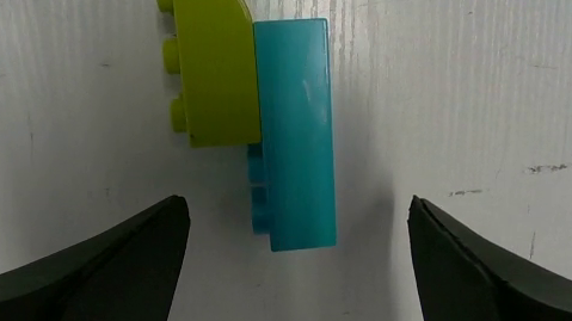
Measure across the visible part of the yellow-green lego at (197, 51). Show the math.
Physical size ≈ 2.5 cm
Edges: (162, 56), (254, 45)
Apparent size = sqrt((254 - 162)^2 + (56 - 45)^2) = 93 px
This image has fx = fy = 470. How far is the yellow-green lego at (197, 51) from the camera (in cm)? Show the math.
Distance = focal length * physical size / apparent size = 470 * 2.5 / 93 = 12.6 cm
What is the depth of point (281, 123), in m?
0.125
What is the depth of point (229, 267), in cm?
16.5
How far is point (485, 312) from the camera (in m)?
0.085
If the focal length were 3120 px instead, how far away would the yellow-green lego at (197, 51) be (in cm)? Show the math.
Distance = focal length * physical size / apparent size = 3120 * 2.5 / 93 = 83.9 cm
